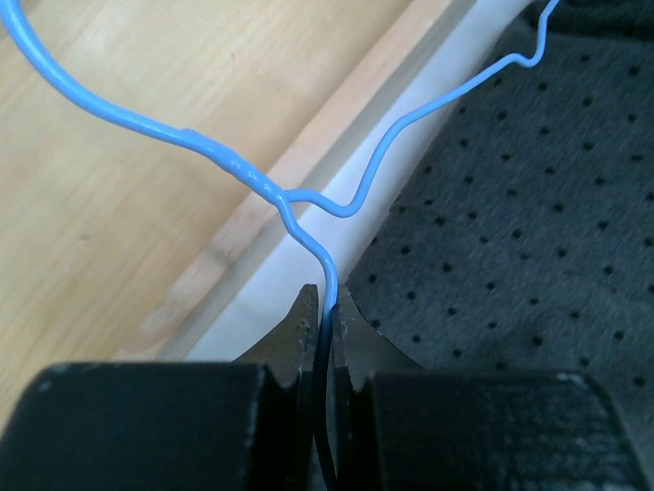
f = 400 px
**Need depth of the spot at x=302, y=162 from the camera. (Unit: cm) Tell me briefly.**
Its depth is about 19 cm.

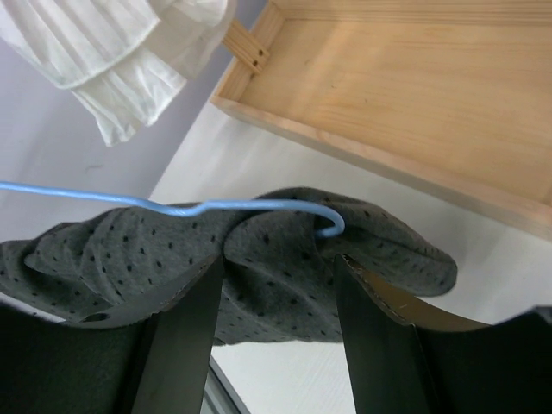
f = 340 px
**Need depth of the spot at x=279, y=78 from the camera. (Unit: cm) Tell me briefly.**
Its depth is about 62 cm.

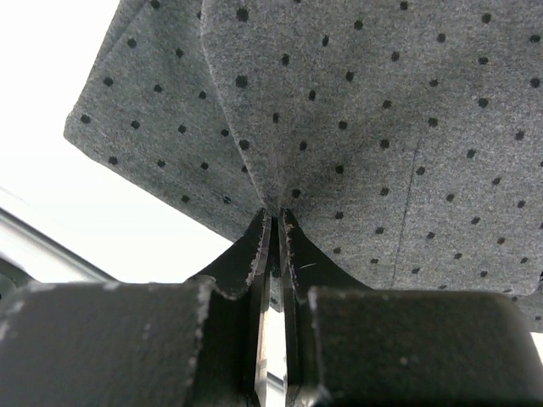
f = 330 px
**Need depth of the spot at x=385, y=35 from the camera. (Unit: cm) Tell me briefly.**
Its depth is about 15 cm.

